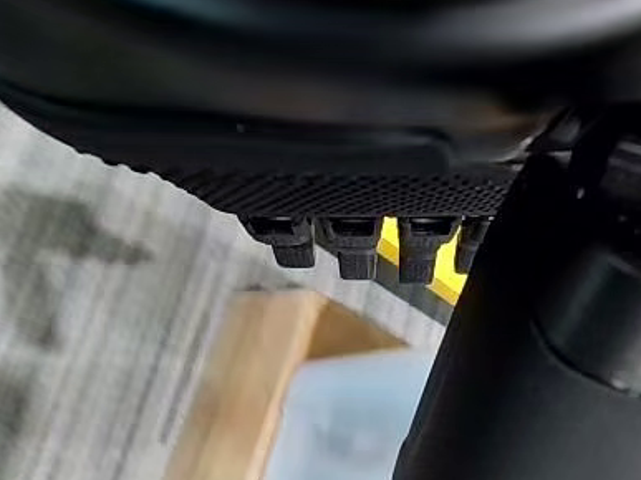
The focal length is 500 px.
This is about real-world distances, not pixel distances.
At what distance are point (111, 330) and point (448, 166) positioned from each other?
66.6 cm

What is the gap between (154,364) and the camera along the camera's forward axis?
690 millimetres

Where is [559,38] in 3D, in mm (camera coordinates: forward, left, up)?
(48, -23, 19)

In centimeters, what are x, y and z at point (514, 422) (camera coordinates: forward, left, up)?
(5.5, -2.3, -2.1)

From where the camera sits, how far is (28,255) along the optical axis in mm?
620

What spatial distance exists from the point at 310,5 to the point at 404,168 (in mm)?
24

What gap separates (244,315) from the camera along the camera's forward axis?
0.675 meters

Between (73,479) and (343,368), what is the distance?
1.231ft

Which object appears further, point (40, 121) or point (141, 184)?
point (141, 184)

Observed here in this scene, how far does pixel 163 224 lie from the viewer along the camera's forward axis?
71.3cm

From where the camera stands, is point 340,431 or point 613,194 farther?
point 340,431

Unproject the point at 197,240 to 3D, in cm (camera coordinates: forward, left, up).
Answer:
(74.0, 16.8, -0.4)

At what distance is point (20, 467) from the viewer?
1.936 ft

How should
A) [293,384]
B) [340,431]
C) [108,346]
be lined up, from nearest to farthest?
[340,431] → [293,384] → [108,346]

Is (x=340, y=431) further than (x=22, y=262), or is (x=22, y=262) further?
(x=22, y=262)

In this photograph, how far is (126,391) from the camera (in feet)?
2.182

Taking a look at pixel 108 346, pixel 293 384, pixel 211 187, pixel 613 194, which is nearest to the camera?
pixel 613 194

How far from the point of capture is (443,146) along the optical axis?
0.062 meters

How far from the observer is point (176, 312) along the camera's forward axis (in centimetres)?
71.2

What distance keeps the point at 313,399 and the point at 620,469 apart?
48.9 cm

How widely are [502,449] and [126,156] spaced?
0.191 ft

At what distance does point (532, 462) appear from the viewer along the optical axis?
0.177 ft

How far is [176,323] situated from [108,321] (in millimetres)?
83
